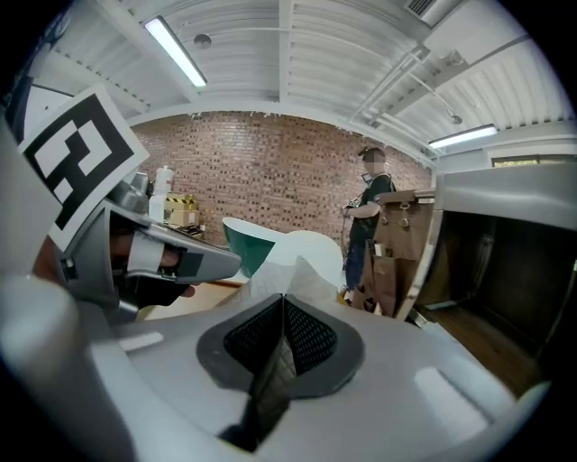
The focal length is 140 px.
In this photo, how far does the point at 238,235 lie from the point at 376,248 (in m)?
1.344

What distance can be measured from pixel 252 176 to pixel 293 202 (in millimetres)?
763

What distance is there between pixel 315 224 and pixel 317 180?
0.715 metres

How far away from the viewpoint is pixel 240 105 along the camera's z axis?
1.794 m

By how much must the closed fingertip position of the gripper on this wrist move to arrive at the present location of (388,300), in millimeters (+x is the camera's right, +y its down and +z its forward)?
(290, 145, 188)

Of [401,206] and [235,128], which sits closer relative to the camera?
[401,206]

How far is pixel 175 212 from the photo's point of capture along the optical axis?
1.693 meters

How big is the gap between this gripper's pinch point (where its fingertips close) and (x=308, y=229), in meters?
2.131

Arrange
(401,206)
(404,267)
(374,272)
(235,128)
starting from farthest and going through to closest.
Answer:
(235,128) → (374,272) → (401,206) → (404,267)

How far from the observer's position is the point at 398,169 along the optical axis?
2064mm

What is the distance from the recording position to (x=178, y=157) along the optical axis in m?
1.903

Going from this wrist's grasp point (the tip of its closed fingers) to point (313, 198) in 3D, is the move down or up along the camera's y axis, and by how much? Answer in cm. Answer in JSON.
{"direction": "up", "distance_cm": 53.3}

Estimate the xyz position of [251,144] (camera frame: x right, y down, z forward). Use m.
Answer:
(-0.541, -1.329, 1.941)

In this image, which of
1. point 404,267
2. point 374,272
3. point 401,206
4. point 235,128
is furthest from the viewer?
point 235,128

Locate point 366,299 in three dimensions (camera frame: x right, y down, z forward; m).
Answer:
(0.295, 0.258, 0.417)

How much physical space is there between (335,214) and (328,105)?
1.947m

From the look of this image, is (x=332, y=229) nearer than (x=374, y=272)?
No

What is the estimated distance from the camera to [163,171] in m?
1.664

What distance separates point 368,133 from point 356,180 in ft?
2.994

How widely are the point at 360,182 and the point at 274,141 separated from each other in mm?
1582

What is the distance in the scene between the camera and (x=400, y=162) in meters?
2.041

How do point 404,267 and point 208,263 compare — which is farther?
point 404,267

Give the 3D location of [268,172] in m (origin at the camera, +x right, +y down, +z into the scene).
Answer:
(-0.262, -0.864, 2.028)

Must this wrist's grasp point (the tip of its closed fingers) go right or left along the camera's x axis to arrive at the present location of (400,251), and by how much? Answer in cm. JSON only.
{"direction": "right", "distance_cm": 33.5}

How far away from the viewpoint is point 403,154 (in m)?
2.013

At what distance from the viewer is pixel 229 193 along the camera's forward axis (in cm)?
206.5

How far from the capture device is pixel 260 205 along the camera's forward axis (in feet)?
6.925
